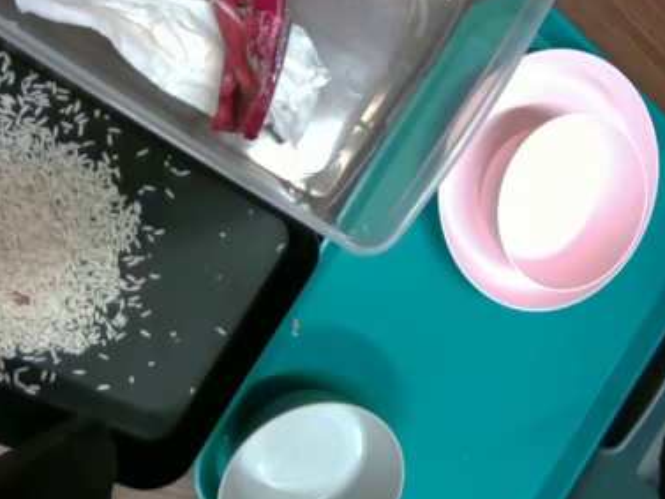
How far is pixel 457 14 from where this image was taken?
36.0 centimetres

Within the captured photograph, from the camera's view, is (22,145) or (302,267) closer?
(22,145)

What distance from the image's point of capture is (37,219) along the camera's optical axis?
0.336m

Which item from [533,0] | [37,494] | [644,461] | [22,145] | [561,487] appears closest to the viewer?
[37,494]

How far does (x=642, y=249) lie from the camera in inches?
17.76

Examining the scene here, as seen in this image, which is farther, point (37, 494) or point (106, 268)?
point (106, 268)

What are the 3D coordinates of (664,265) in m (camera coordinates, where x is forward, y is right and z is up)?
(0.461, 0.283, -0.014)

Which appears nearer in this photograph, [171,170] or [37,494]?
[37,494]

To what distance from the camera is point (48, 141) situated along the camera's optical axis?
330 millimetres

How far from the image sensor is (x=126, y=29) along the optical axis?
11.33 inches

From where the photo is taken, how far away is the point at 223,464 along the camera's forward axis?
385 mm

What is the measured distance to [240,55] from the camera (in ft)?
0.949

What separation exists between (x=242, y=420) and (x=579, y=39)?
1.134ft

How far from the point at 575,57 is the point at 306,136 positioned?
0.193 metres

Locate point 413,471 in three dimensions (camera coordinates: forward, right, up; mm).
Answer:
(441, 64, -172)

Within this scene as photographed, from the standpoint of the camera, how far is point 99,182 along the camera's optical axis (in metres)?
0.341

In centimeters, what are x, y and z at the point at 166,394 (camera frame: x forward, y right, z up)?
(37.9, -10.5, -9.2)

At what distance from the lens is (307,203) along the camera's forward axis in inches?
14.36

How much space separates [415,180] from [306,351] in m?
0.161

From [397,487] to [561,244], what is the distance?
214mm

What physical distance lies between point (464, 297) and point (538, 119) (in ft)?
0.458

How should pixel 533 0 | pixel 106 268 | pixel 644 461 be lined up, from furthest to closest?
pixel 644 461, pixel 106 268, pixel 533 0

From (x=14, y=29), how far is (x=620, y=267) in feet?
1.343
